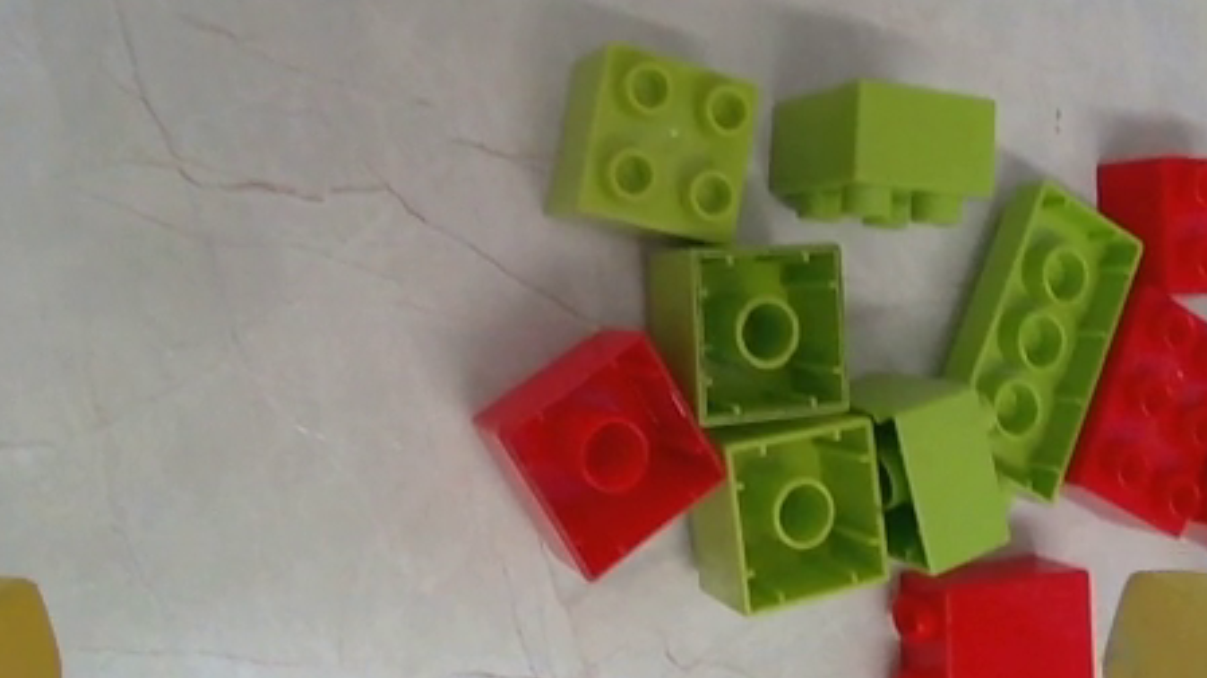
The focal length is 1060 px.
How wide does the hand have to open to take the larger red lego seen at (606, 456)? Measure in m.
Roughly 0.032 m.
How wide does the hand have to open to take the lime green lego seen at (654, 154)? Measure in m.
Roughly 0.035 m.
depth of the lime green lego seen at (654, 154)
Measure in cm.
Around 19.3 cm.
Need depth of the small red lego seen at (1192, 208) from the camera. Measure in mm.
The depth is 234 mm.
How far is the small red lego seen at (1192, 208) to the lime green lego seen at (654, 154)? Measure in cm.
I'd say 13.1 cm.
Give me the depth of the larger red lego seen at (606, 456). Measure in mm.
Estimated at 186 mm.
